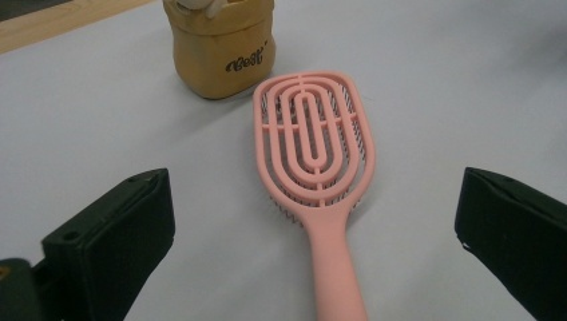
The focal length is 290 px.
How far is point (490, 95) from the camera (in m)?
0.260
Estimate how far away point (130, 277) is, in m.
0.068
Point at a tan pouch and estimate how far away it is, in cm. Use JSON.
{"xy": [221, 50], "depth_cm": 20.6}
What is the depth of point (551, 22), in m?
0.327
